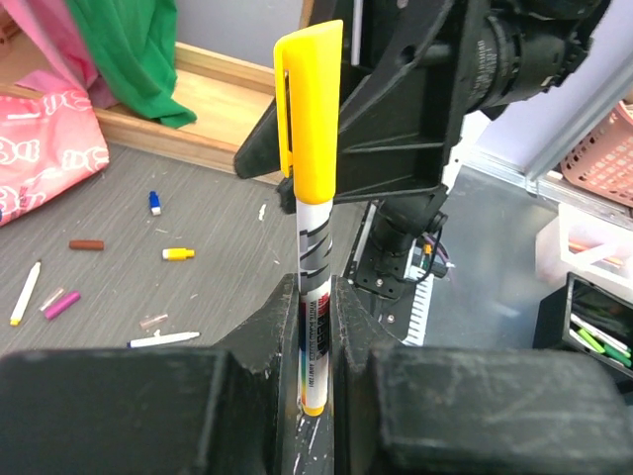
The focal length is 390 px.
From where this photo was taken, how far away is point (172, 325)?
around 486 mm
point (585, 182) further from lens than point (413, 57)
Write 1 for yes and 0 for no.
1
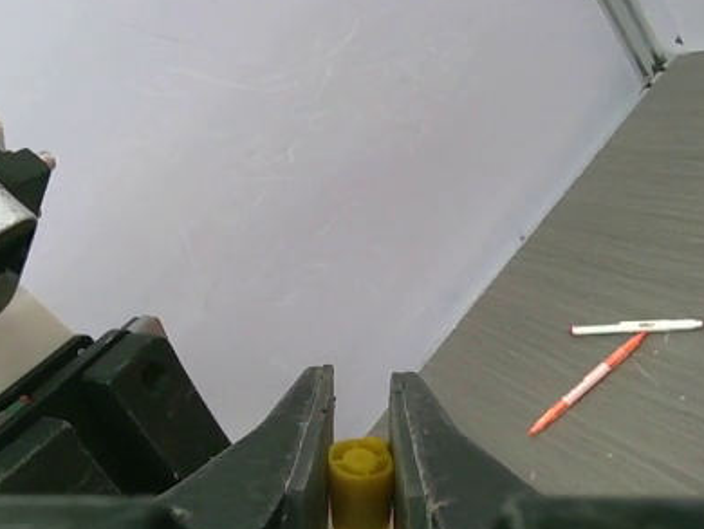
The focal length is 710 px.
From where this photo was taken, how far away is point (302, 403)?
around 120 mm
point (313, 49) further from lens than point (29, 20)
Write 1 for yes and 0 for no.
1
